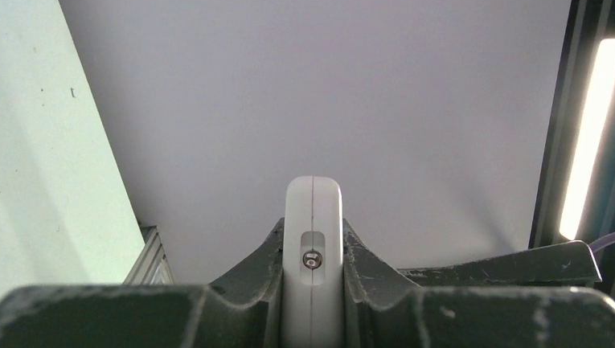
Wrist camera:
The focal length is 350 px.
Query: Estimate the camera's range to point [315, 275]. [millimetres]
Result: 88 millimetres
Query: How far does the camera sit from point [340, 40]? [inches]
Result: 26.2 inches
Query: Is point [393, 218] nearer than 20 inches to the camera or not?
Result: no
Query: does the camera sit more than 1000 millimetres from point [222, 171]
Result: no
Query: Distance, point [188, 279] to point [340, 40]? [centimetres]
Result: 63.6 centimetres
